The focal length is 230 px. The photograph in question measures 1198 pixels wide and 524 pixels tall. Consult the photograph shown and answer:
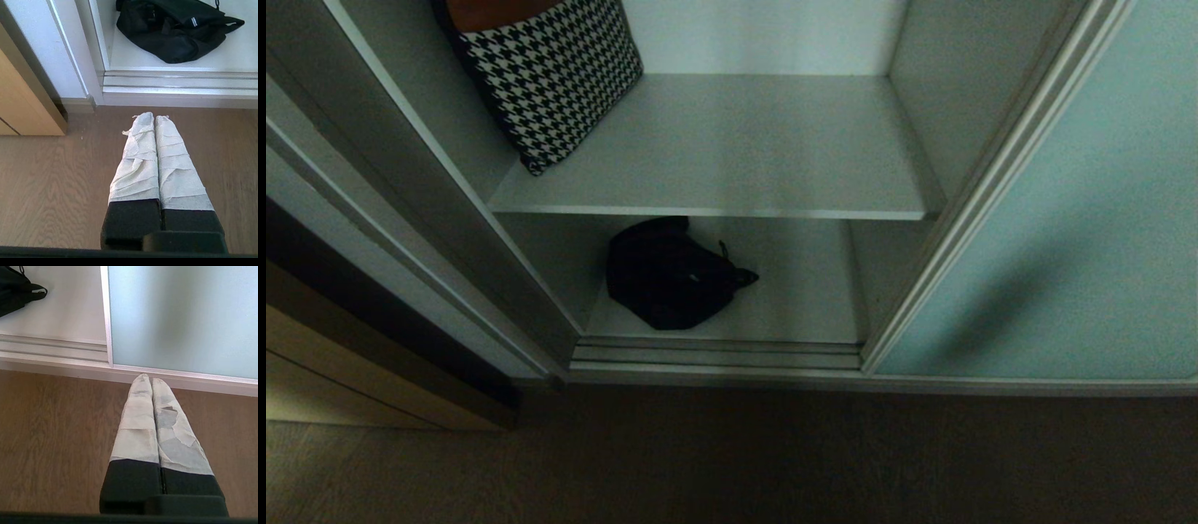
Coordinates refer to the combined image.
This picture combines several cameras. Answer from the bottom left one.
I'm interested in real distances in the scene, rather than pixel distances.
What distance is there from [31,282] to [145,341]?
0.578m

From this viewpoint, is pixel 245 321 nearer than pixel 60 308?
Yes

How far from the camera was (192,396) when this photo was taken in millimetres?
799

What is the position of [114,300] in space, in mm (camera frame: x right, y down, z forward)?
(-33, -208, 510)

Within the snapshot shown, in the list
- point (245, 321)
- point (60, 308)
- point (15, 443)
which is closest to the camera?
point (245, 321)

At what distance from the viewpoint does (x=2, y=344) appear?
774mm

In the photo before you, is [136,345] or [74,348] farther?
[74,348]

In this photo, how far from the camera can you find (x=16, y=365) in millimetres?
789

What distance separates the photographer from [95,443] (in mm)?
718

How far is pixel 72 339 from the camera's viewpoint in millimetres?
790

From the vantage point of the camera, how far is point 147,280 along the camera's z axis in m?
0.455

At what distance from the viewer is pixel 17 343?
2.551 ft

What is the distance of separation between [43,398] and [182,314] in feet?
1.696

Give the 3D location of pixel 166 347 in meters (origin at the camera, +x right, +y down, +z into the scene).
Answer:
(0.103, -0.129, 0.633)

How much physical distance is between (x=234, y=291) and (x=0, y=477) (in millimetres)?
760

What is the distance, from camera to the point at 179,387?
0.803m

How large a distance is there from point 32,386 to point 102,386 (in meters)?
0.239
